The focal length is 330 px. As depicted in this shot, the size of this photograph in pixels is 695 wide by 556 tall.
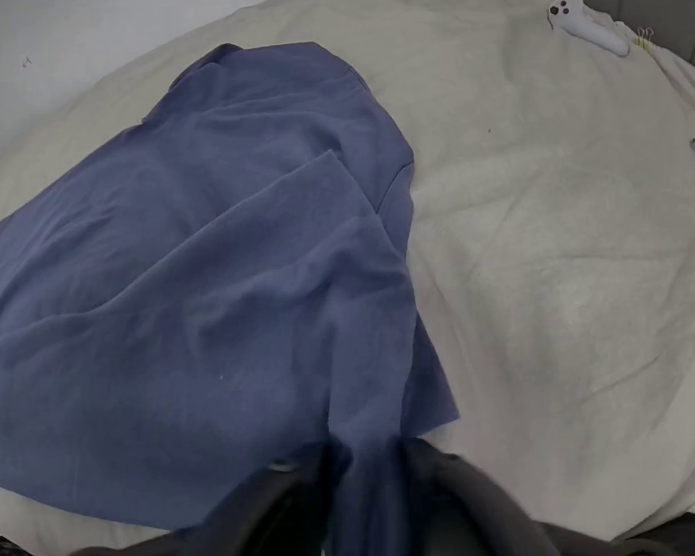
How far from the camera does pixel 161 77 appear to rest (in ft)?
1.396

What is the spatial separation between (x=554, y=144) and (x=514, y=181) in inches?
2.22

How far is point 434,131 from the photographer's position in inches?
8.27

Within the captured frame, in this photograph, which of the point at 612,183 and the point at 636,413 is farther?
the point at 612,183

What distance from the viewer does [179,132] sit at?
0.880 feet

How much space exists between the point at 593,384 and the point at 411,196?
0.456 ft

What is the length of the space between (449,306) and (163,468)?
180 millimetres

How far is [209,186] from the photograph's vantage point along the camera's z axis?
22.1 cm

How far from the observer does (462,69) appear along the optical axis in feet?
0.811

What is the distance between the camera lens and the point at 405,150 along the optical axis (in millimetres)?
199

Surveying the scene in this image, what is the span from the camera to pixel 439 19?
1.052ft

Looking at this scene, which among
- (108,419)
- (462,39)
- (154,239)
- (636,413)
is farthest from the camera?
(462,39)

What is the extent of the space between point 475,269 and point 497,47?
277 mm

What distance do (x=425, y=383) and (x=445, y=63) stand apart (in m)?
0.282

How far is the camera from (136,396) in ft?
0.533

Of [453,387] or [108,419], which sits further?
[108,419]

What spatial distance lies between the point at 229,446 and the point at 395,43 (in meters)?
0.390

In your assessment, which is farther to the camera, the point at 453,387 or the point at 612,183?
the point at 612,183

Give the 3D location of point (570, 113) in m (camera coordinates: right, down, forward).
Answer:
(0.174, -0.136, 0.199)

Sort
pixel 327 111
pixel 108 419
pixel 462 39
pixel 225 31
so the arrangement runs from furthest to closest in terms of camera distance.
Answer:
pixel 225 31 → pixel 462 39 → pixel 327 111 → pixel 108 419

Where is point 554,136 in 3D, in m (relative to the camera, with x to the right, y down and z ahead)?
(0.146, -0.105, 0.190)

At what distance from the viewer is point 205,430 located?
150 mm

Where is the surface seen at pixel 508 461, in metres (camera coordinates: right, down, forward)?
(0.068, 0.077, 0.112)
